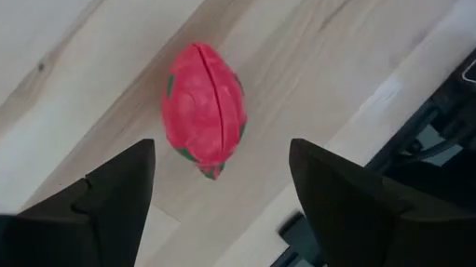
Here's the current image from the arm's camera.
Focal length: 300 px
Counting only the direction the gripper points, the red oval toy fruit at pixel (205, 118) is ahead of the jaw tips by 37 millimetres.
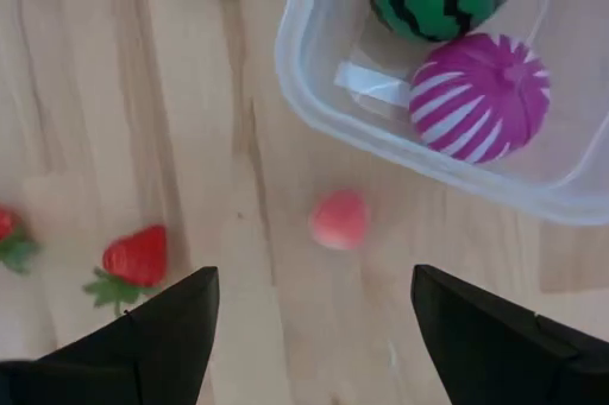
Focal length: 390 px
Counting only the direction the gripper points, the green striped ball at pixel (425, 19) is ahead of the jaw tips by 68 millimetres.
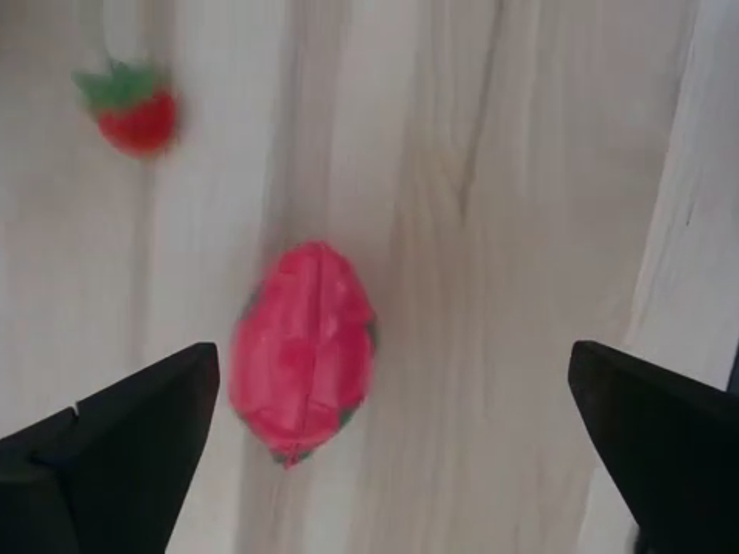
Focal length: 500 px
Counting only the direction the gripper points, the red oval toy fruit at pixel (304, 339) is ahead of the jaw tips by 36 millimetres.
